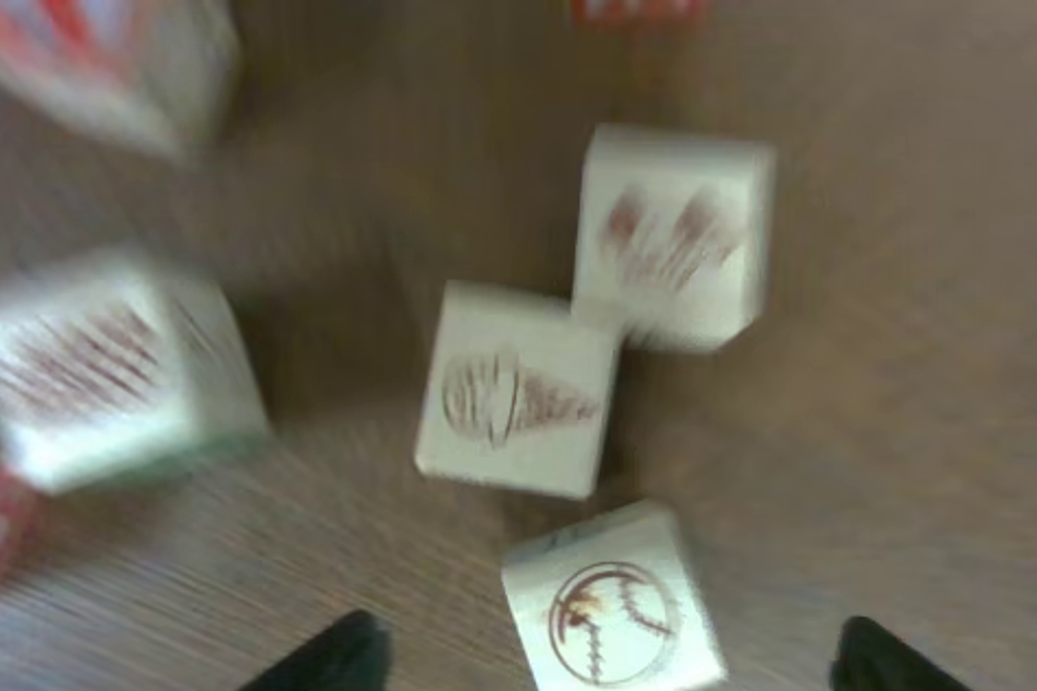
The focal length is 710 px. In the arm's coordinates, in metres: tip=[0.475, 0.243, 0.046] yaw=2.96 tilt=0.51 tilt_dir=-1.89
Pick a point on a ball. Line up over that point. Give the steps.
Ball: pixel (611, 619)
Going straight down, the gripper lands at: (595, 613)
Error right in the image ~ 0.002 m
Error up in the image ~ -0.002 m
Image right, in the arm's axes = (cos(yaw), sin(yaw)) = (cos(2.96), sin(2.96)) = (-0.984, 0.181)
Image up, in the arm's axes = (-sin(yaw), cos(yaw)) = (-0.181, -0.984)
Move = error right * image right + error up * image up = 0.002 * (-0.984, 0.181) + (-0.002) * (-0.181, -0.984) = (-0.002, 0.002) m
Goal = tip + move = (0.475, 0.243) + (-0.002, 0.002) = (0.473, 0.245) m
Length of the move = sqrt((-0.002)**2 + 0.002**2) = 0.003 m
Already lined up (within 0.02 m)? 0.003 < 0.02, so yes
